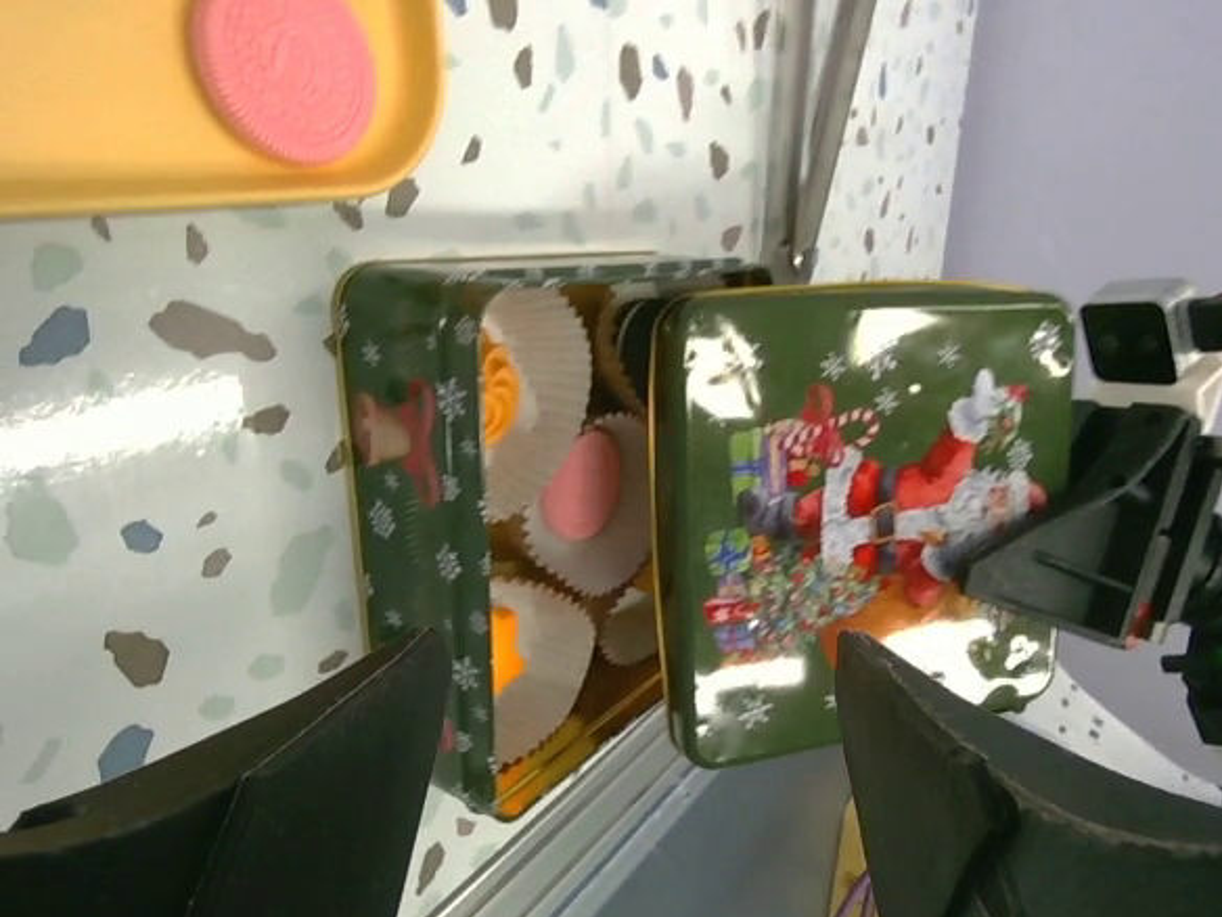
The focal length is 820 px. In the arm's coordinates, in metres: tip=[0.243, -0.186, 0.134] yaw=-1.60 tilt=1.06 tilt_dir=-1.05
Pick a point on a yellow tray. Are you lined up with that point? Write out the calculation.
Yellow tray: pixel (109, 126)
Going straight down, the gripper lands at: (236, 500)
Gap right in the image ≈ -0.014 m
Gap up in the image ≈ 0.089 m
Image right, in the arm's axes = (cos(yaw), sin(yaw)) = (cos(-1.60), sin(-1.60)) = (-0.029, -1.000)
Image up, in the arm's axes = (-sin(yaw), cos(yaw)) = (1.000, -0.029)
Move = gap right × image right + gap up × image up = -0.014 × (-0.029, -1.000) + 0.089 × (1.000, -0.029) = (0.089, 0.011) m
Target = tip + move = (0.243, -0.186) + (0.089, 0.011) = (0.332, -0.175) m
Distance to move = √(0.089² + 0.011²) = 0.090 m
Lined up (within 0.02 m)? 0.090 ≥ 0.02, so no
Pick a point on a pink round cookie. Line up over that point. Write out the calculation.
Pink round cookie: pixel (285, 68)
Going straight down, the gripper lands at: (236, 500)
Gap right in the image ≈ 0.024 m
Gap up in the image ≈ 0.104 m
Image right, in the arm's axes = (cos(yaw), sin(yaw)) = (cos(-1.60), sin(-1.60)) = (-0.029, -1.000)
Image up, in the arm's axes = (-sin(yaw), cos(yaw)) = (1.000, -0.029)
Move = gap right × image right + gap up × image up = 0.024 × (-0.029, -1.000) + 0.104 × (1.000, -0.029) = (0.103, -0.027) m
Target = tip + move = (0.243, -0.186) + (0.103, -0.027) = (0.346, -0.213) m
Distance to move = √(0.103² + (-0.027)²) = 0.106 m
Already lined up (within 0.02 m)? 0.106 ≥ 0.02, so no
